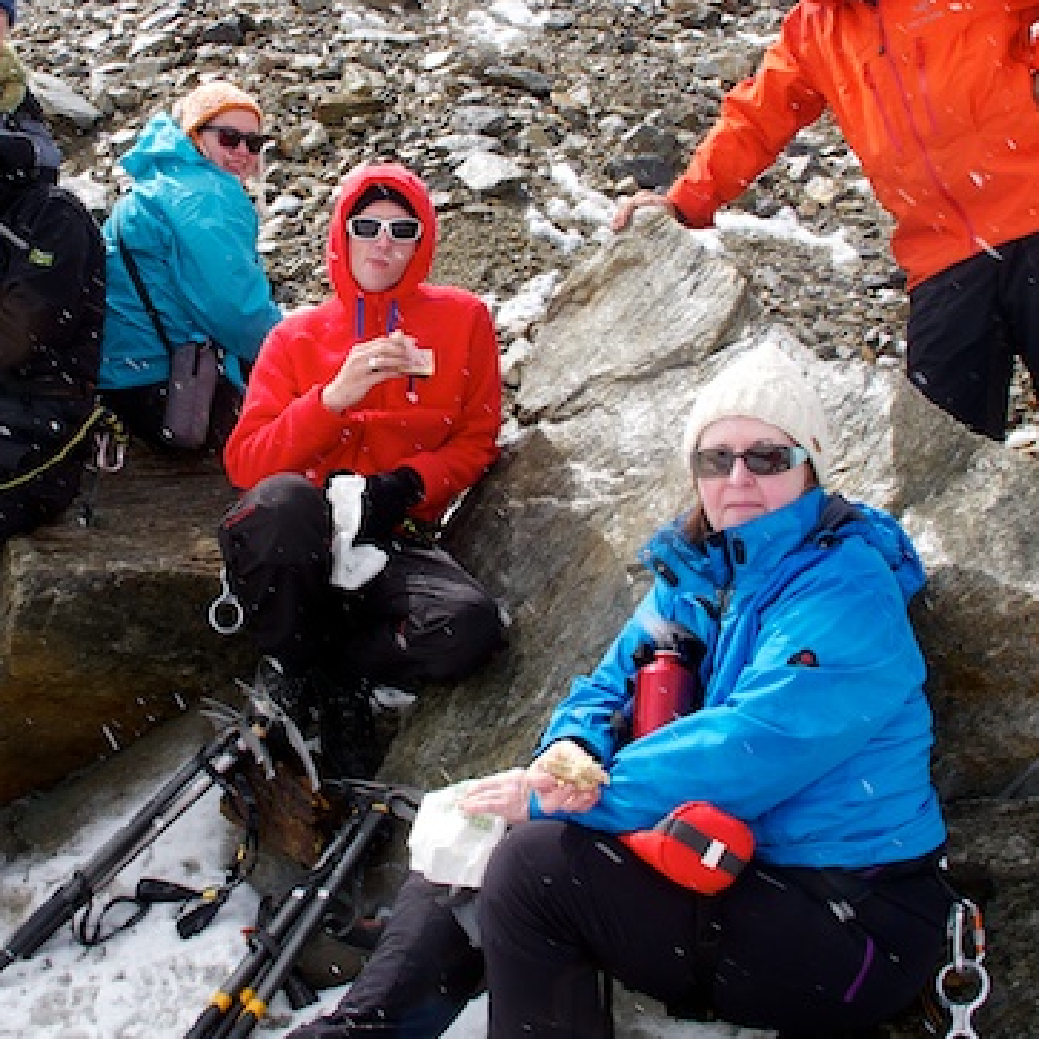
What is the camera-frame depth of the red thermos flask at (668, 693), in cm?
402.3
